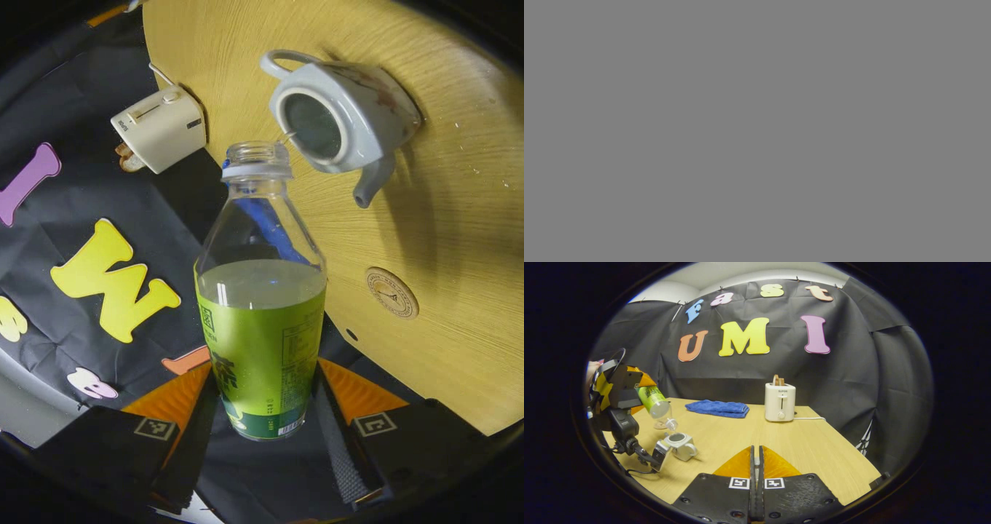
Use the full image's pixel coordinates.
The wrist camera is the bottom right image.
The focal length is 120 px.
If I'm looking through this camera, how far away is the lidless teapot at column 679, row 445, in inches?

7.1 in

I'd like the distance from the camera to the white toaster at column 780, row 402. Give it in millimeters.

460 mm

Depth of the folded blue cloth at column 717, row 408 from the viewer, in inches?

22.5 in

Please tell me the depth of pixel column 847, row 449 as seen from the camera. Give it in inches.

8.9 in

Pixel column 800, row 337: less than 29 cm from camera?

no

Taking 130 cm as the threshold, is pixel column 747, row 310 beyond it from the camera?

no

